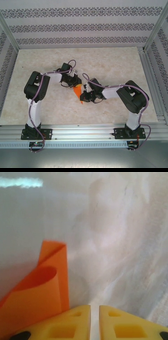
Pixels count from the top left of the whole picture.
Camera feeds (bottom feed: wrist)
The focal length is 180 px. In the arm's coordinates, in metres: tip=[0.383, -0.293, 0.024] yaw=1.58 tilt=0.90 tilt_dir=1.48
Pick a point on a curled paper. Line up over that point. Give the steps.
Curled paper: pixel (38, 301)
Where the gripper would land: (85, 306)
Offset right in the image ≈ -0.026 m
Offset up in the image ≈ 0.027 m
Image right, in the arm's axes = (cos(yaw), sin(yaw)) = (cos(1.58), sin(1.58)) = (-0.009, 1.000)
Image up, in the arm's axes = (-sin(yaw), cos(yaw)) = (-1.000, -0.009)
Move = offset right * image right + offset up * image up = -0.026 * (-0.009, 1.000) + 0.027 * (-1.000, -0.009) = (-0.027, -0.026) m
New position = tip + move = (0.383, -0.293) + (-0.027, -0.026) = (0.356, -0.319) m
Distance to move = sqrt((-0.027)^2 + (-0.026)^2) = 0.037 m
Already lined up (within 0.02 m)? 0.037 >= 0.02, so no
